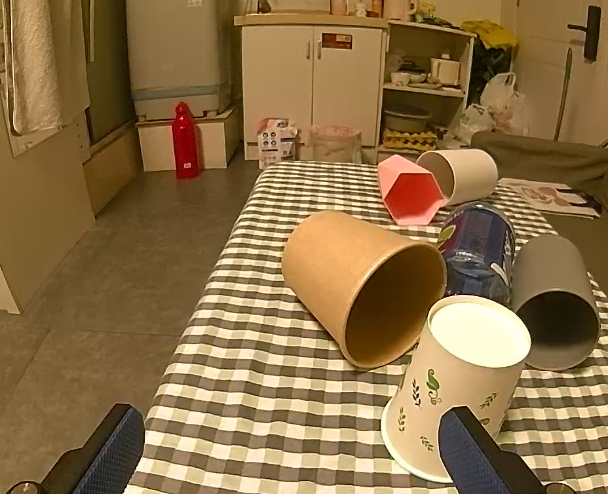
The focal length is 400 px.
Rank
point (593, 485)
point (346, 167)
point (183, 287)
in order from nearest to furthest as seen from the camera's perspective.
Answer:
1. point (593, 485)
2. point (346, 167)
3. point (183, 287)

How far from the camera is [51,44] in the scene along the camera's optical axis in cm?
100.3

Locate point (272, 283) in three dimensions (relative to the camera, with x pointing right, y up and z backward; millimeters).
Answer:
(-27, -31, -339)

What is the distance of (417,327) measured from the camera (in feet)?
0.907

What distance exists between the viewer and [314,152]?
1916 mm

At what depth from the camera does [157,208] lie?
1.673 m

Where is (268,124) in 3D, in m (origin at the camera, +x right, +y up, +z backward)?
(-0.172, 0.627, -1.980)

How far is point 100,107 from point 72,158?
1.333 feet

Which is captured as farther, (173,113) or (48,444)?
(173,113)

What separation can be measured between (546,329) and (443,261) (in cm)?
12.5

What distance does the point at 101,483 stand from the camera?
70 mm

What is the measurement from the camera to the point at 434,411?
0.562 feet

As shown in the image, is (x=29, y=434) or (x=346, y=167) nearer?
(x=346, y=167)

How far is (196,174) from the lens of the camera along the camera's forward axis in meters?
1.991

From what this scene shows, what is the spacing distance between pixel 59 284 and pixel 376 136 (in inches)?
65.90

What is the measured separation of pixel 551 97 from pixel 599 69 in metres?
0.404

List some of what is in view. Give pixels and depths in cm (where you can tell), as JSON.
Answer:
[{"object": "pink cup", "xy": [406, 189], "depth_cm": 43.1}, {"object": "blue water bottle", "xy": [479, 247]}, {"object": "brown paper cup", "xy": [361, 283], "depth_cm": 21.9}, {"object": "checked tablecloth", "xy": [278, 441], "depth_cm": 20.6}, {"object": "washing machine", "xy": [177, 38], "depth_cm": 172.9}, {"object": "white cup", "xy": [462, 173], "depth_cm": 46.2}]

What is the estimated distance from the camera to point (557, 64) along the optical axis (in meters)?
1.538
